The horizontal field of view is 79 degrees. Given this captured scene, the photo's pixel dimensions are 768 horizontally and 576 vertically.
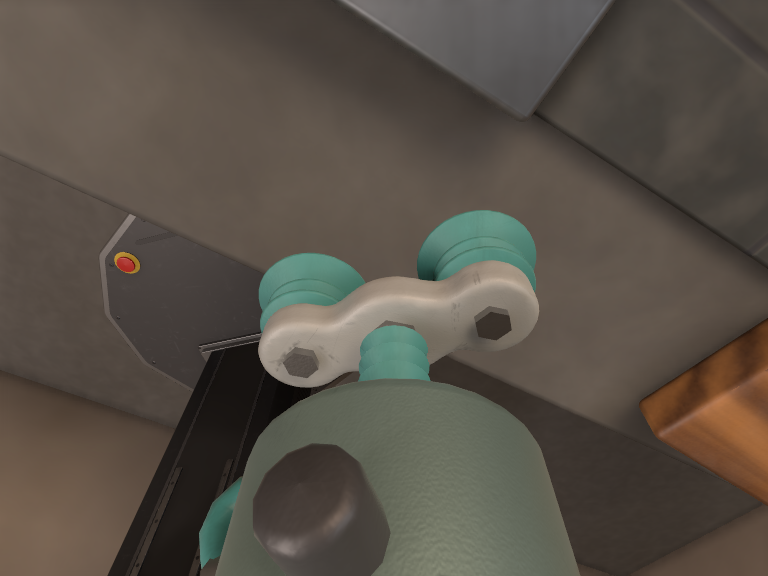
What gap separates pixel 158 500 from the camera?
702 millimetres

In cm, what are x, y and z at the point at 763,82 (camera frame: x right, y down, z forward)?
(16.3, -8.8, 19.9)

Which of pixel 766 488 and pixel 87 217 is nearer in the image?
pixel 766 488

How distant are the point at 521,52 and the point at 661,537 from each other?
2337 mm

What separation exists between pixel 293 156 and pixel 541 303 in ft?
0.535

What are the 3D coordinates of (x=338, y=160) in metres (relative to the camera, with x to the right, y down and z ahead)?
(-0.022, -0.062, 0.227)

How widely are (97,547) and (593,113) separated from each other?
4.987 ft

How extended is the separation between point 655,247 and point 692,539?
7.478 ft

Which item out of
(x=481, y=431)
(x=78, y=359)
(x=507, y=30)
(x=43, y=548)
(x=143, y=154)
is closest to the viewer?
(x=481, y=431)

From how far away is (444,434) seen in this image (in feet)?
0.200

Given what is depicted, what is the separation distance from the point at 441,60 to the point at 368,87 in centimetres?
3.9

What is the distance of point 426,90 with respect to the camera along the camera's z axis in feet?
0.683

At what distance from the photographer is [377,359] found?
10.1cm

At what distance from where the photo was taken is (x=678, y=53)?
0.633 ft

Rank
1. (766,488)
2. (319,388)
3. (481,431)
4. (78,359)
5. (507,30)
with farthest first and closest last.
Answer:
(78,359), (319,388), (766,488), (507,30), (481,431)

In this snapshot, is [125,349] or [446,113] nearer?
[446,113]

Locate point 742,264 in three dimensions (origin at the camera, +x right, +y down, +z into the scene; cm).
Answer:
(19.9, -1.3, 25.8)

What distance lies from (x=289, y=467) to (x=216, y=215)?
22.1 centimetres

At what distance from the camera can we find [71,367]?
140.4 centimetres

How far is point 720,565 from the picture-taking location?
1.807m

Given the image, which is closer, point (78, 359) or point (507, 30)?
point (507, 30)

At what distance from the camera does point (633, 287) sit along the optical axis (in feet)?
0.878

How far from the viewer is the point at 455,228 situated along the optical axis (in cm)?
12.1
